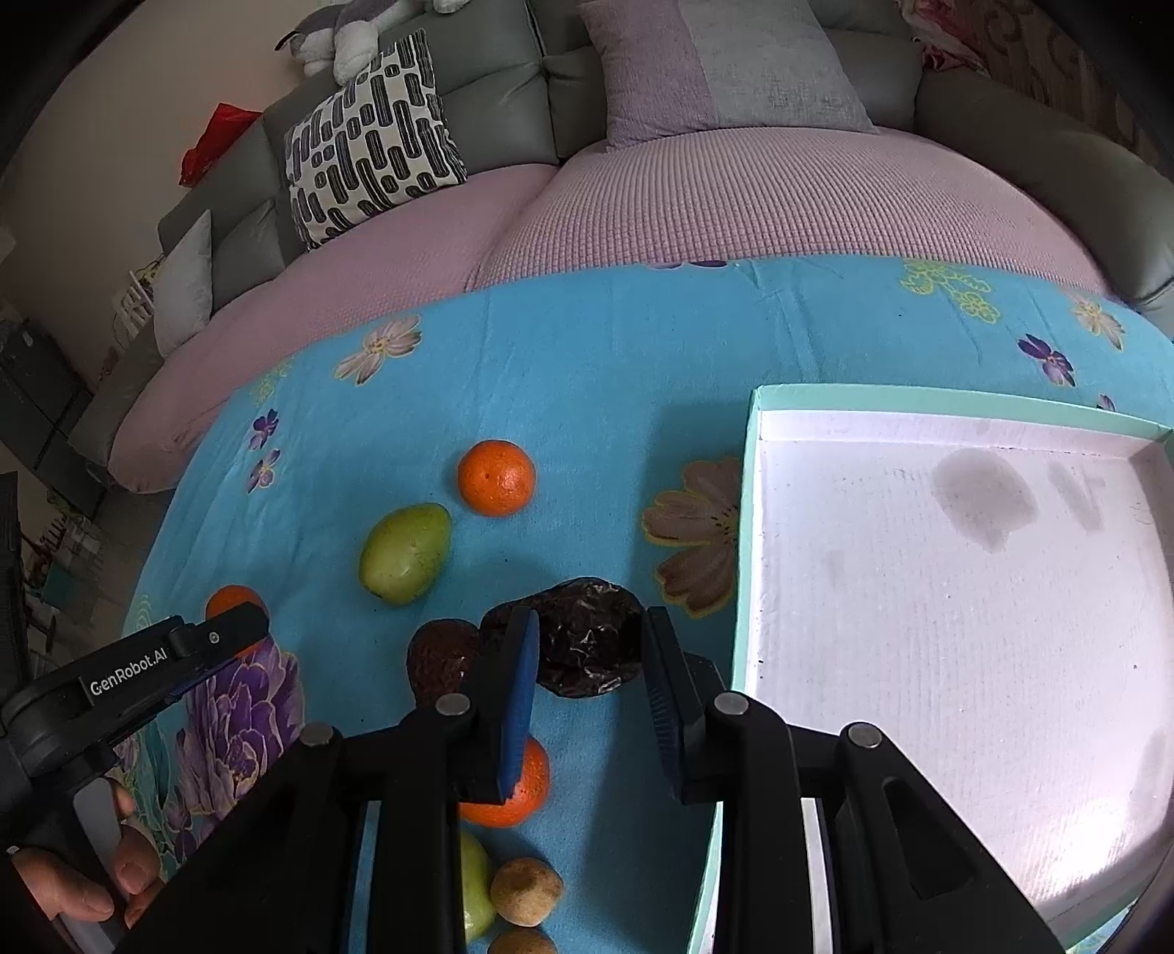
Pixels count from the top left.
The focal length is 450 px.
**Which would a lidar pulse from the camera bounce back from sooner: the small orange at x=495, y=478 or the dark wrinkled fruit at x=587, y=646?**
the dark wrinkled fruit

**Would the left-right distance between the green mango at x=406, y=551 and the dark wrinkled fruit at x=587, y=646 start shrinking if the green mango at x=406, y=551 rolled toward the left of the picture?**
no

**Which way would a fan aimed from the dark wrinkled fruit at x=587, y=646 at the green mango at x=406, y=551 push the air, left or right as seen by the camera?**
left

